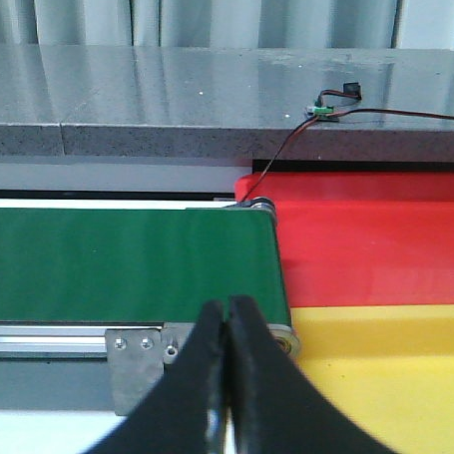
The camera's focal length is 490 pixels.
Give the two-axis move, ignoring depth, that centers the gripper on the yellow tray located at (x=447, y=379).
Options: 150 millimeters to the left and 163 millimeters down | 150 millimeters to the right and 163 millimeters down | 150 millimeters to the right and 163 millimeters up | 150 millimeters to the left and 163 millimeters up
150 millimeters to the right and 163 millimeters down
